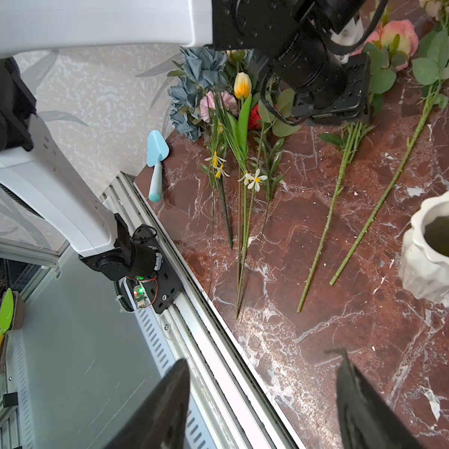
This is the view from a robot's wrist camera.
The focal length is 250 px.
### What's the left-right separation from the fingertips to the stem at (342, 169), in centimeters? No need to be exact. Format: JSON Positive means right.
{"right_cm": 12}

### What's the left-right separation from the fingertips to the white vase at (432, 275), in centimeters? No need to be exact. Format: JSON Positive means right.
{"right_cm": 13}

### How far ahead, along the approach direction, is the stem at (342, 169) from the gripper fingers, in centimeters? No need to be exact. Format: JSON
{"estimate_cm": 33}

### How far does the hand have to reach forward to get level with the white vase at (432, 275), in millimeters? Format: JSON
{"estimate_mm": 93}

